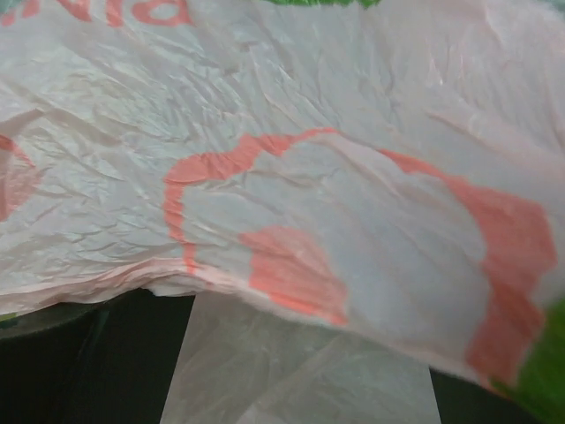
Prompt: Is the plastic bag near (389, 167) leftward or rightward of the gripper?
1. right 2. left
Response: 1

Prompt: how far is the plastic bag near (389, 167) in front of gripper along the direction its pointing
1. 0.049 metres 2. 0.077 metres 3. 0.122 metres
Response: 2

